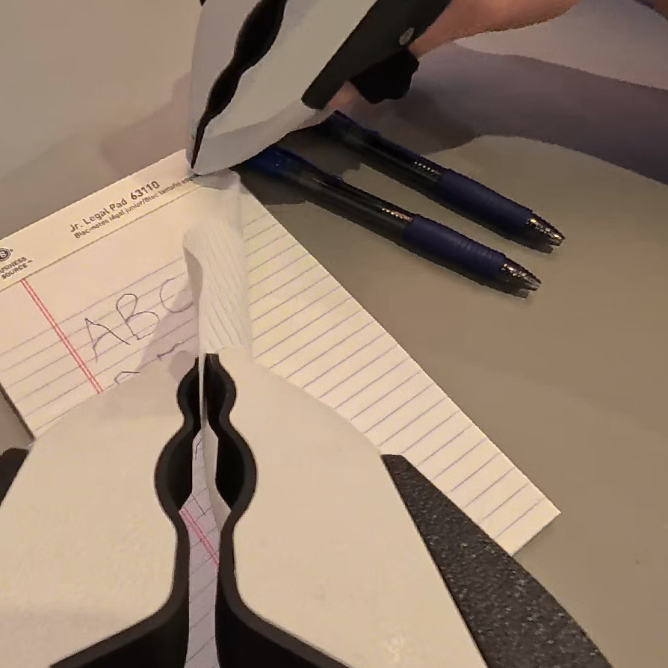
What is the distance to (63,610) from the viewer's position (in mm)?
62

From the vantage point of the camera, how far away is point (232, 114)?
0.234 meters

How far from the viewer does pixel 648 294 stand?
0.273m

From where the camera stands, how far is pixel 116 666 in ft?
0.197

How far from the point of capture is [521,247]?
27.5 cm

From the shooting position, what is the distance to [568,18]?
364mm

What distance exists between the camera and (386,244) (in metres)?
0.262

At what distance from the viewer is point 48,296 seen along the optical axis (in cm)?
21.6

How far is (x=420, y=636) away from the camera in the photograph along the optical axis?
2.71 inches
